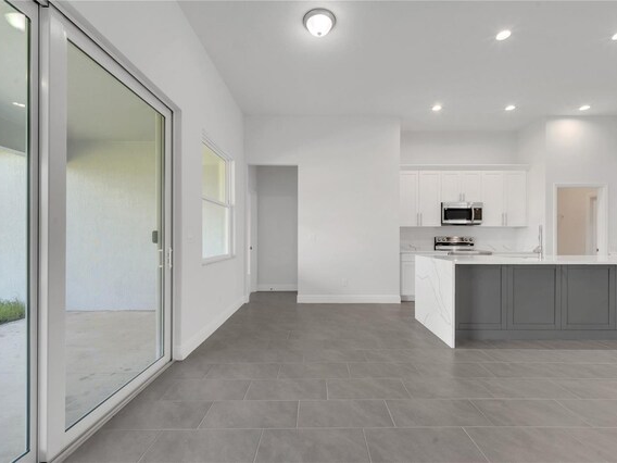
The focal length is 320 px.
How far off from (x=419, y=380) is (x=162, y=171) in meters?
2.76

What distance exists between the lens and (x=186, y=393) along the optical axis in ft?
7.65

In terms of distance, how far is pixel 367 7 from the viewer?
9.56 ft

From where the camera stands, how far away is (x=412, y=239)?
635cm

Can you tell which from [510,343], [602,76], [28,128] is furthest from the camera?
[602,76]

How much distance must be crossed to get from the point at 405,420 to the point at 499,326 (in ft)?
7.07

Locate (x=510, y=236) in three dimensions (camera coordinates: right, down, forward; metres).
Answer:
(4.04, 0.10, 6.22)

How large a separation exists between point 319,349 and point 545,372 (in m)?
1.97

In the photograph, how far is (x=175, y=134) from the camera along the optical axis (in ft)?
9.84

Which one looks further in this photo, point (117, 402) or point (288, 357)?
point (288, 357)

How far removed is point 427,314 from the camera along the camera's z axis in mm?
3921

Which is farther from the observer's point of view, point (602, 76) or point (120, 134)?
point (602, 76)

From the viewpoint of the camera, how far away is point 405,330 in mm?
3816

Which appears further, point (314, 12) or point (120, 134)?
point (314, 12)

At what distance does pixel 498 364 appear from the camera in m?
2.76

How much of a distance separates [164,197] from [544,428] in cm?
318

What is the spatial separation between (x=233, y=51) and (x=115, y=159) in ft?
7.14

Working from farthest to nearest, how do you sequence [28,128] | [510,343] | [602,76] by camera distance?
[602,76], [510,343], [28,128]

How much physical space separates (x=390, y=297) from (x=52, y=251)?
4808 mm

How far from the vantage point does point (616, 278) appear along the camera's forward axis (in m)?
3.43

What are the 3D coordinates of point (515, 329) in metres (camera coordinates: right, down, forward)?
(2.30, 1.09, 3.45)

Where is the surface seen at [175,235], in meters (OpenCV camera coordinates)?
(-1.20, 0.03, 2.93)

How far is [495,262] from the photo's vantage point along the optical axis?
10.9 ft
